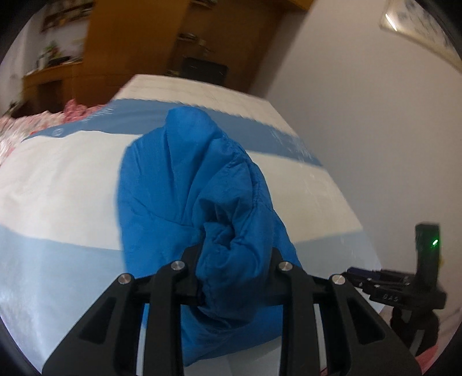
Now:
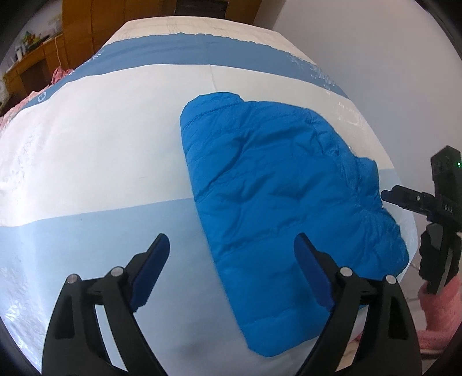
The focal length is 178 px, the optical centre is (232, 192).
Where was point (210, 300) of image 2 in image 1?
hidden
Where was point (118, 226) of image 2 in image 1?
[108, 254]
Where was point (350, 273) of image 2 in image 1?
on the gripper
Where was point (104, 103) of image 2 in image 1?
[110, 162]
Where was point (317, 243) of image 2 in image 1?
hidden
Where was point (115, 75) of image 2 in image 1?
[121, 137]
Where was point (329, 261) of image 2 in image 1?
on the gripper
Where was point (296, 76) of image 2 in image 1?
[271, 152]
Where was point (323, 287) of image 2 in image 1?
on the gripper
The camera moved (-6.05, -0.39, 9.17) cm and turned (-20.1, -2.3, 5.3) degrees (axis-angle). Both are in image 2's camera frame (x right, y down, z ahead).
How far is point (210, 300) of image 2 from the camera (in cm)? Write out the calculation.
Match in image 1: hidden, so can't triangulate
Depth ≈ 17.0 cm
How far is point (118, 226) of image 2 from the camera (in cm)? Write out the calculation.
Match in image 1: (108, 254)
Lens distortion: too large to triangulate
Depth ≈ 17.5 cm
